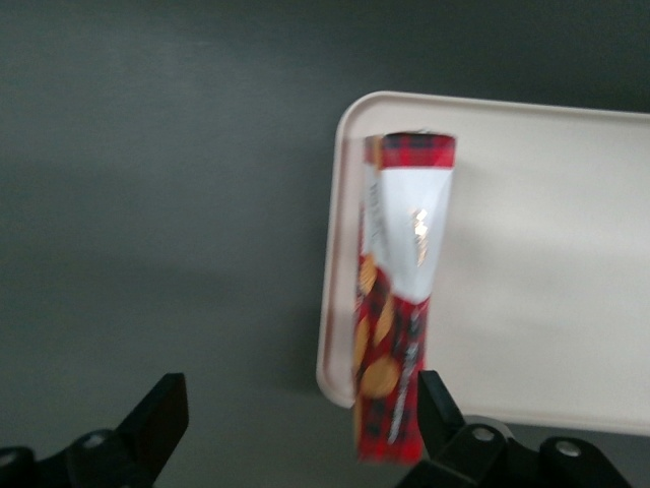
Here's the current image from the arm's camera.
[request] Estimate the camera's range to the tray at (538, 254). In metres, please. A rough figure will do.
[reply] 0.33 meters
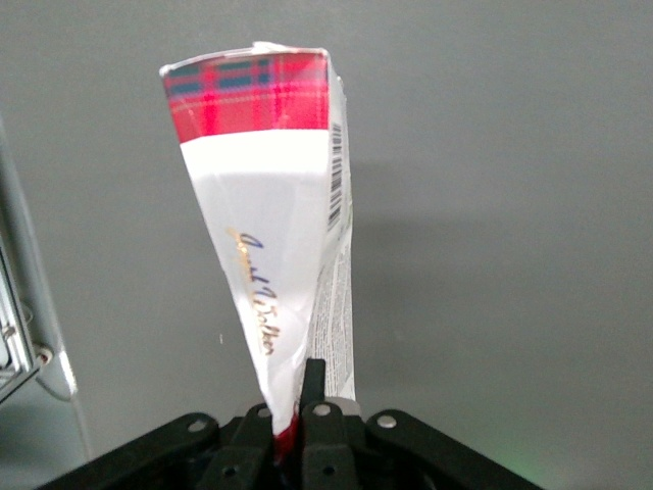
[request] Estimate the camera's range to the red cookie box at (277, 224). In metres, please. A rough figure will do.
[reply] 0.11 meters
